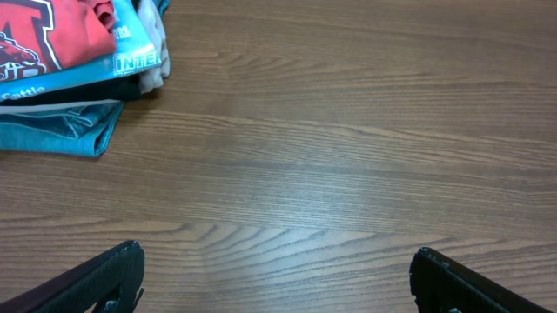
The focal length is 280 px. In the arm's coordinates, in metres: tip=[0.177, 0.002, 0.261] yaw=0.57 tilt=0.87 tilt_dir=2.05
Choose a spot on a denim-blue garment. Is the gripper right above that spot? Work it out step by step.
Denim-blue garment: pixel (68, 130)
Spot straight below the gripper: (254, 273)
Error right in the image ≈ -0.245 m
Error up in the image ≈ 0.164 m
Image right, in the arm's axes = (cos(yaw), sin(yaw)) = (cos(0.57), sin(0.57)) = (0.842, 0.540)
Image up, in the arm's axes = (-sin(yaw), cos(yaw)) = (-0.540, 0.842)
Move = error right × image right + error up × image up = -0.245 × (0.842, 0.540) + 0.164 × (-0.540, 0.842) = (-0.295, 0.006) m
New position = tip + move = (0.177, 0.002) + (-0.295, 0.006) = (-0.118, 0.008) m
Distance to move = √((-0.295)² + 0.006²) = 0.295 m
Lined up (within 0.02 m)? 0.295 ≥ 0.02, so no
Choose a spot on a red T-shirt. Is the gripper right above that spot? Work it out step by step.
Red T-shirt: pixel (55, 30)
Spot straight below the gripper: (254, 273)
Error right in the image ≈ -0.194 m
Error up in the image ≈ 0.198 m
Image right, in the arm's axes = (cos(yaw), sin(yaw)) = (cos(0.57), sin(0.57)) = (0.842, 0.540)
Image up, in the arm's axes = (-sin(yaw), cos(yaw)) = (-0.540, 0.842)
Move = error right × image right + error up × image up = -0.194 × (0.842, 0.540) + 0.198 × (-0.540, 0.842) = (-0.270, 0.062) m
New position = tip + move = (0.177, 0.002) + (-0.270, 0.062) = (-0.093, 0.064) m
Distance to move = √((-0.270)² + 0.062²) = 0.277 m
Lined up (within 0.02 m)? 0.277 ≥ 0.02, so no
